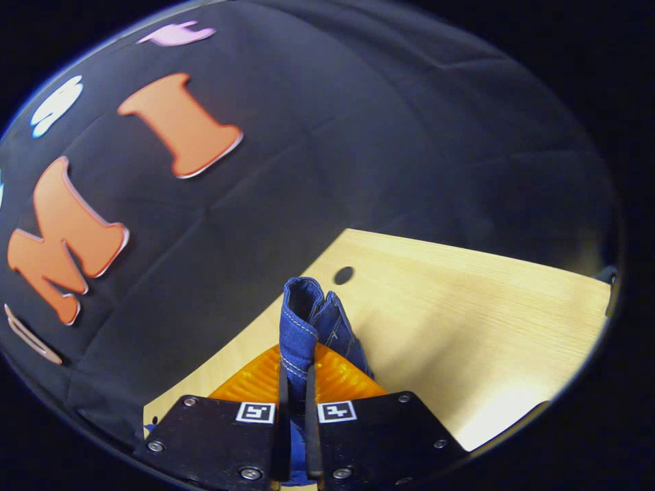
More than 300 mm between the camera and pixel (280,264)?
Yes.
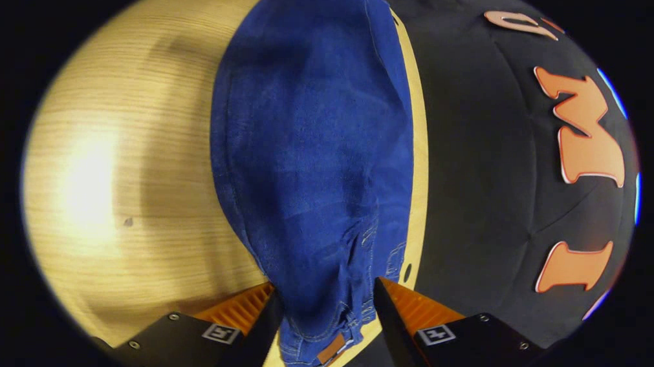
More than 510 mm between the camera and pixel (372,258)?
No.
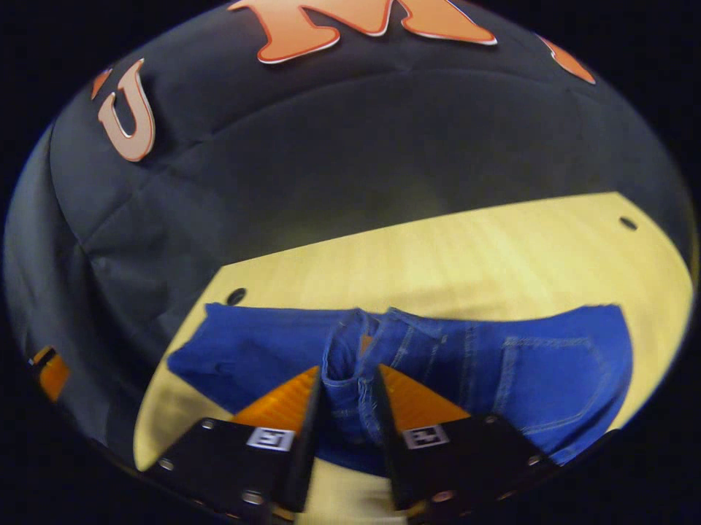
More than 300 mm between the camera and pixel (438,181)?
Yes.
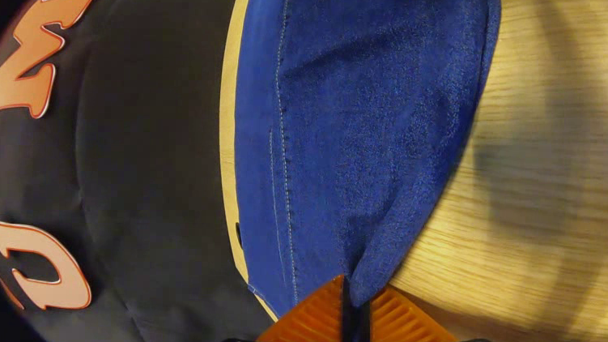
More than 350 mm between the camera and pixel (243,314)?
Yes.
